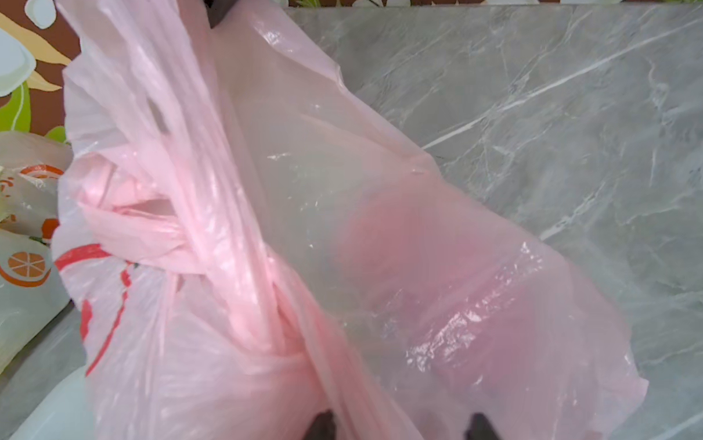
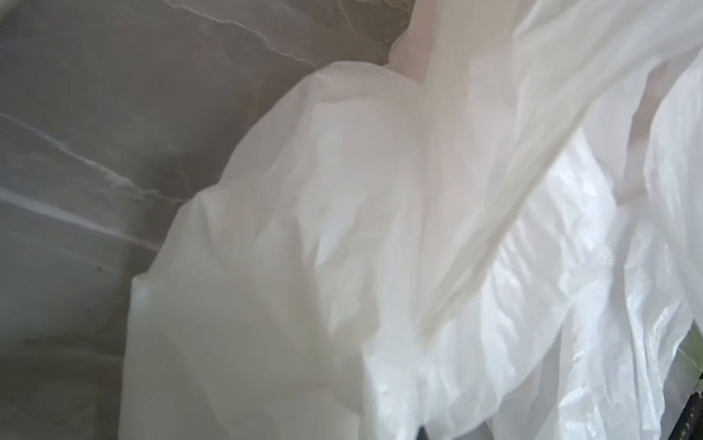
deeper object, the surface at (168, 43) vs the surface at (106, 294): The surface at (168, 43).
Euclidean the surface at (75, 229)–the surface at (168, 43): 7.4 centimetres.
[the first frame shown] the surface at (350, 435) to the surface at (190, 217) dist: 7.6 centimetres.
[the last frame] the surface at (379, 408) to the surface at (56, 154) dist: 12.1 centimetres.
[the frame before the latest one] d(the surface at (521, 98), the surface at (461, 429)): 26.2 centimetres.
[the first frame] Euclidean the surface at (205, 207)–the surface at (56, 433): 18.3 centimetres.
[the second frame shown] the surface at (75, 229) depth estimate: 12.8 centimetres.
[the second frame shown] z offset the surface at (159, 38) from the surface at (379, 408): 7.9 centimetres.
